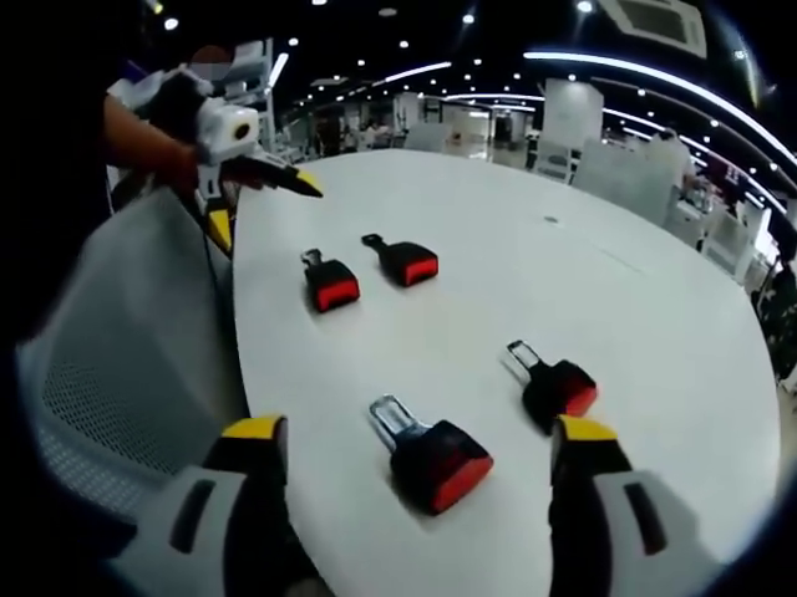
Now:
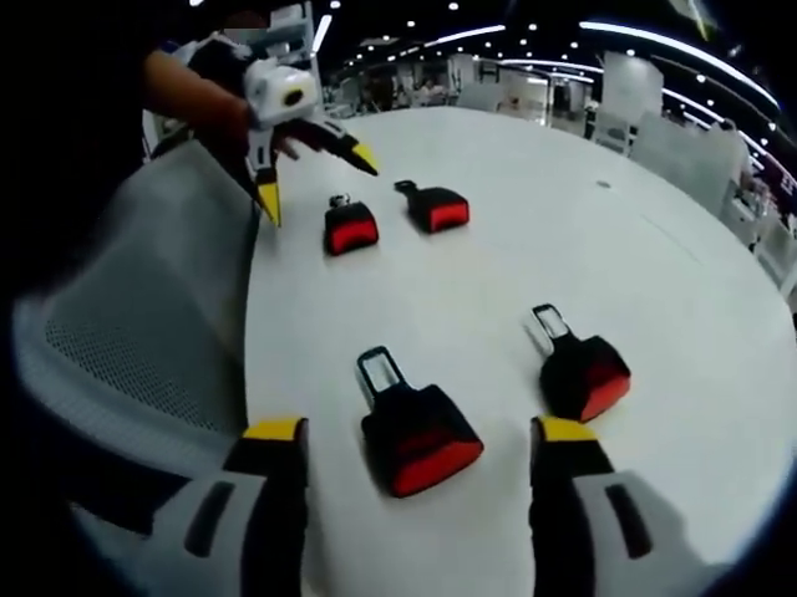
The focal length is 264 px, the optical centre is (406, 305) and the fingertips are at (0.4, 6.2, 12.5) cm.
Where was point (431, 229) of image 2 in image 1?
[406, 283]
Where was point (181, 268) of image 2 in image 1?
[154, 321]
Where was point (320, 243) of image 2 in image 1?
[304, 300]
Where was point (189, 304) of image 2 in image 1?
[166, 359]
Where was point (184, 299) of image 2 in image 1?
[161, 354]
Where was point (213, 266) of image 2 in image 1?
[185, 319]
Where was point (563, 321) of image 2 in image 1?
[534, 352]
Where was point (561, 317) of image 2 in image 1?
[531, 350]
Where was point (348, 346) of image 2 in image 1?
[353, 395]
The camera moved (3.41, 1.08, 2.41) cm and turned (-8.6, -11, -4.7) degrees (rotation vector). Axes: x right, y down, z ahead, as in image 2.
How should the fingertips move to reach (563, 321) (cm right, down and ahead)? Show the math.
In image 1: (534, 352)
Lens distortion: too large to triangulate
Estimated depth ≈ 16.5 cm
Right of the camera ≈ 11.2 cm
Down from the camera ≈ 1.2 cm
Offset = (right, down, depth) − fingertips = (11.2, 1.2, 16.5) − (0.4, 6.2, 12.5) = (10.8, -5.0, 4.0) cm
Would closing now pinch that exact spot? no
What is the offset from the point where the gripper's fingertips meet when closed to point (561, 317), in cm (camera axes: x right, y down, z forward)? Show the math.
In image 1: (531, 350)
Lens distortion: too large to triangulate
Estimated depth ≈ 16.8 cm
Right of the camera ≈ 11.2 cm
Down from the camera ≈ 0.9 cm
Offset = (right, down, depth) − fingertips = (11.2, 0.9, 16.8) − (0.4, 6.2, 12.5) = (10.8, -5.3, 4.3) cm
Would closing now pinch that exact spot? no
